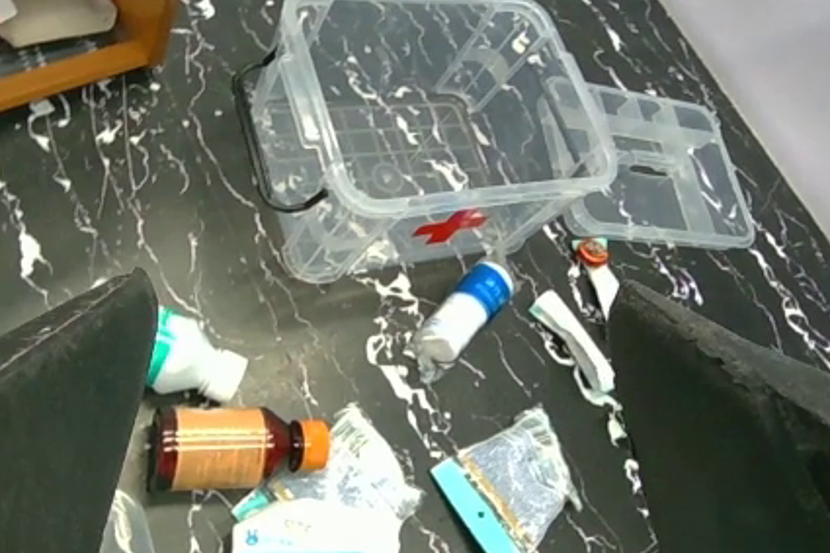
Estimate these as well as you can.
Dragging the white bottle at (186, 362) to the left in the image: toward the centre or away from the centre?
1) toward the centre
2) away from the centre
2
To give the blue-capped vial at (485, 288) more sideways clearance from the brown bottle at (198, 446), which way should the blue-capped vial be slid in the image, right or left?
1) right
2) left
1
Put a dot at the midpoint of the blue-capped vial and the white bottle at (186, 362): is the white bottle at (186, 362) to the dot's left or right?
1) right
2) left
2
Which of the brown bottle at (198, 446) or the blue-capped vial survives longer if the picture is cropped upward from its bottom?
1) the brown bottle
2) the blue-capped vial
2
